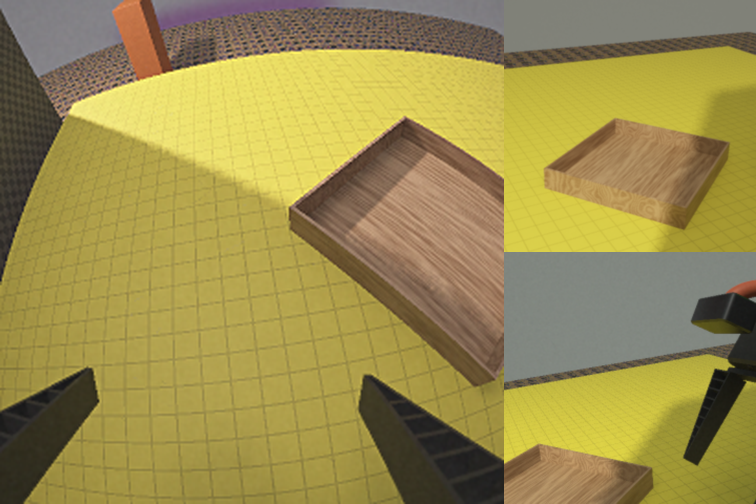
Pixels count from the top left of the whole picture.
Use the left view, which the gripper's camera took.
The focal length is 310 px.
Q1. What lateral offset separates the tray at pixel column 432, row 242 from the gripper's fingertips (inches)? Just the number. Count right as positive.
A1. 6.7

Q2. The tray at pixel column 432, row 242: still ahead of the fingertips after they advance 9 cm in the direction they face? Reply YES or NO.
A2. YES

